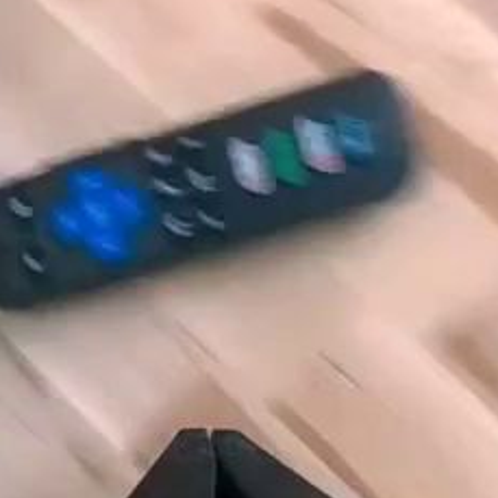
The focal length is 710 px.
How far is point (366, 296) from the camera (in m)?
0.215
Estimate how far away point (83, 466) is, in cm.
22.7
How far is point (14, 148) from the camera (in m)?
0.237
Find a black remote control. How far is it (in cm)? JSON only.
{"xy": [164, 198], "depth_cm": 20.5}
